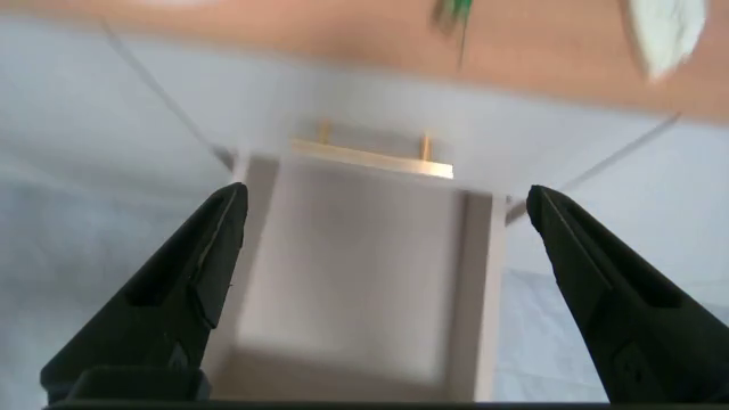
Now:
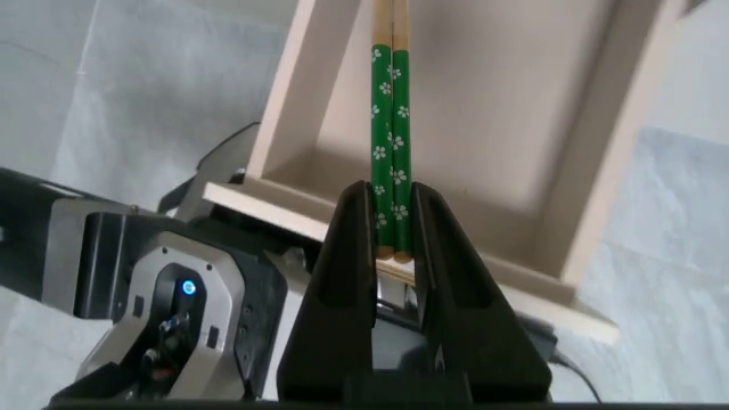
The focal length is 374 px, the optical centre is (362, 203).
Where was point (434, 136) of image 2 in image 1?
[345, 323]
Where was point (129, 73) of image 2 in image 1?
[20, 255]
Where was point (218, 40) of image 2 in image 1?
[128, 218]
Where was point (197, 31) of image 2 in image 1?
[106, 210]
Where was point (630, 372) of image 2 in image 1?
out of view
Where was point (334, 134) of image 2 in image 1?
[252, 331]
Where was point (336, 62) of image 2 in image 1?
[251, 265]
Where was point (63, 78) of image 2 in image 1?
out of view
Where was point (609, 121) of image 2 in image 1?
[478, 315]
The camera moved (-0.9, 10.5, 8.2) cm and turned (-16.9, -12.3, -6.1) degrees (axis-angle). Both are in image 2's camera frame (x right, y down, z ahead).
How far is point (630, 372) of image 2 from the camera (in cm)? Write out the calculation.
Same point in image 1: out of view, so can't triangulate
Depth: about 85.4 cm
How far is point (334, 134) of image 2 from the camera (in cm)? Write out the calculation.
Same point in image 1: (252, 331)
Lens distortion: small
Without the rotation = (252, 331) rotated by (16.9, 12.3, 6.1) degrees = (333, 206)
Shift in y = 206 - 134 = 72 px
Pixels from centre = 206 - 203 = 3 px
Depth = (focal length * move down - pixels from centre * move ahead) / shift = (374 * 10.5 - 3 * 8.2) / 72 = (3927 - 24.6) / 72 = 3902.4 / 72 = 54.2 cm
